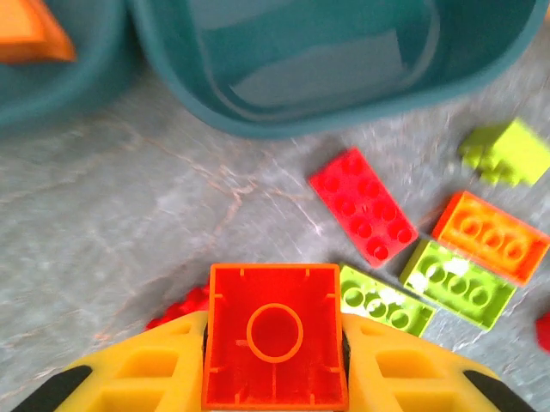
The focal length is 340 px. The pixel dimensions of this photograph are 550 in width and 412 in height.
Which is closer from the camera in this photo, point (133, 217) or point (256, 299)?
point (256, 299)

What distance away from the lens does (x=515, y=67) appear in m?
0.201

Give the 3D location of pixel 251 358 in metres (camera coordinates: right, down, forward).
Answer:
(-0.005, 0.035, 0.078)

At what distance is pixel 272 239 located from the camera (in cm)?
20.6

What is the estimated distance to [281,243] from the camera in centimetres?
20.7

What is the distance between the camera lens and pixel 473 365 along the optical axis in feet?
0.209

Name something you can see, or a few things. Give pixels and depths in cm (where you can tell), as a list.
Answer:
- tub (258,120)
- brick (275,309): 7.8 cm
- table (103,215): 20.0 cm

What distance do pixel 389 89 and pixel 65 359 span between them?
0.841 feet

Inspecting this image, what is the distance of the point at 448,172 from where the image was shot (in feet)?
0.677

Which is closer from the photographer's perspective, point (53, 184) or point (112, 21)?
point (112, 21)

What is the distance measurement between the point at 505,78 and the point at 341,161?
4.59 inches

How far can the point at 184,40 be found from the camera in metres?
0.178

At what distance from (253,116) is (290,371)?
14.7cm

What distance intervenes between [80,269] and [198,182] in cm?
9.0

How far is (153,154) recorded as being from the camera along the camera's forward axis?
7.78 inches

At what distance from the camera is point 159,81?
0.193 metres

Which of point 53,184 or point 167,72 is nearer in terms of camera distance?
point 167,72

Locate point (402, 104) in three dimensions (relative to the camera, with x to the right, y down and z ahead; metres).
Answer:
(0.053, -0.041, 0.134)
